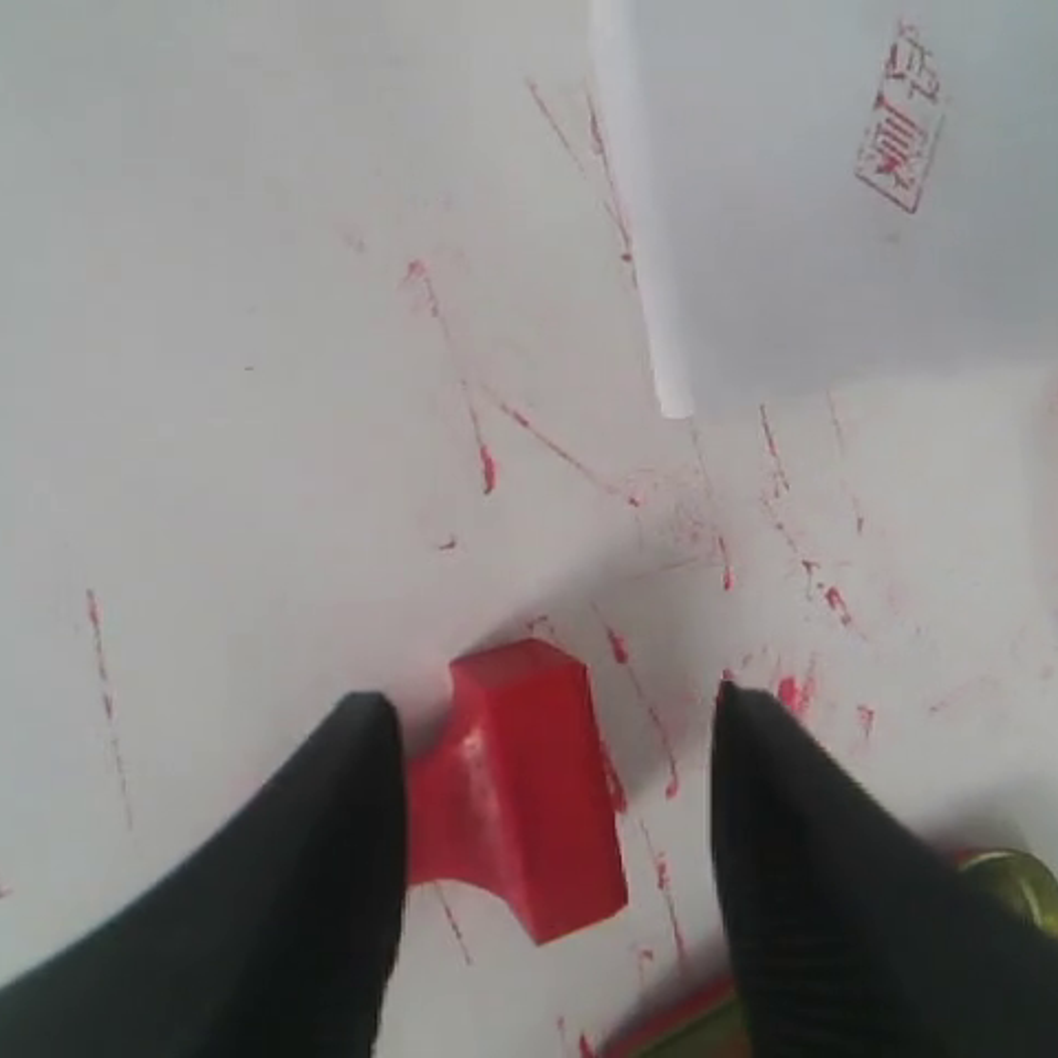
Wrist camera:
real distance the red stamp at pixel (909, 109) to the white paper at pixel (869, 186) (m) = 0.020
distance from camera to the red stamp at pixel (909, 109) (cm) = 22.7
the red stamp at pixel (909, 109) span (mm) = 33
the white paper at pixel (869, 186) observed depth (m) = 0.223
